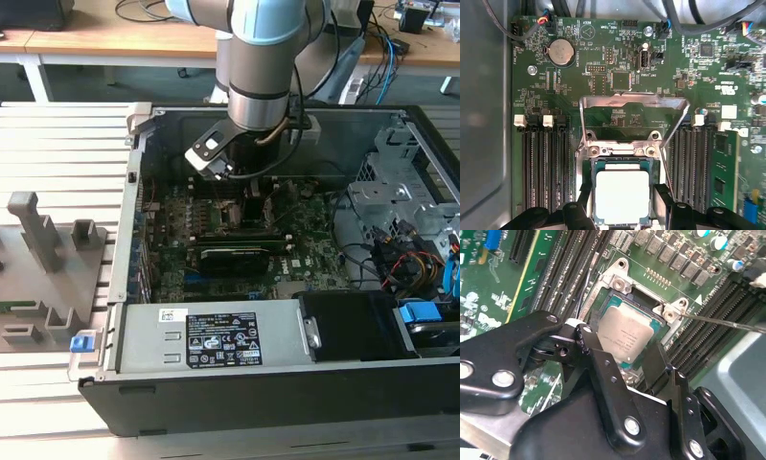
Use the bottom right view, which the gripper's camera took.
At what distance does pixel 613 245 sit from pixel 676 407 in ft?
0.376

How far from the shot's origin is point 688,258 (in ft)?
0.445

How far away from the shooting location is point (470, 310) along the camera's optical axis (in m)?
0.162

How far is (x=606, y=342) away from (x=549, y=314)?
6.7cm

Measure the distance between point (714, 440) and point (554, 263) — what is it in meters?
0.151

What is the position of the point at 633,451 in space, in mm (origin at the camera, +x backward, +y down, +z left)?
(-58, 33, -7)

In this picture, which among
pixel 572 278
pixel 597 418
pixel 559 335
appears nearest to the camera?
pixel 597 418

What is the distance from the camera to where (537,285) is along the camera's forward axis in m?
0.146

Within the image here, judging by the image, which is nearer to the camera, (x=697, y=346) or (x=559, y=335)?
(x=559, y=335)

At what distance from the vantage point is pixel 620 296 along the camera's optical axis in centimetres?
14.8

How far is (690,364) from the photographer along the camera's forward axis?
176mm

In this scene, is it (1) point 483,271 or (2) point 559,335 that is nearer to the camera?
(2) point 559,335

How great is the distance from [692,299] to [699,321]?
2.0 cm

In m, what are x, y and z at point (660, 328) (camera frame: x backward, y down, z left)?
(-0.160, -0.014, -0.041)

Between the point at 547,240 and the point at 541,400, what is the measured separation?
160 mm

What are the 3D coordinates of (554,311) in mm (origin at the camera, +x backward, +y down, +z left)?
(-157, -26, 48)

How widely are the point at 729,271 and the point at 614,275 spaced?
8.6 cm

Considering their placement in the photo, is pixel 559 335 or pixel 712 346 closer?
pixel 559 335

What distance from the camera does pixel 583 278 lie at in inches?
5.72

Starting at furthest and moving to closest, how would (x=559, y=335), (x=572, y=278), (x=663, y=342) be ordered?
(x=663, y=342), (x=572, y=278), (x=559, y=335)

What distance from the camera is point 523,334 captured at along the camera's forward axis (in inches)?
3.16

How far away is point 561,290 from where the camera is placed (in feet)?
0.489

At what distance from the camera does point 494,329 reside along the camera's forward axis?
0.074 meters
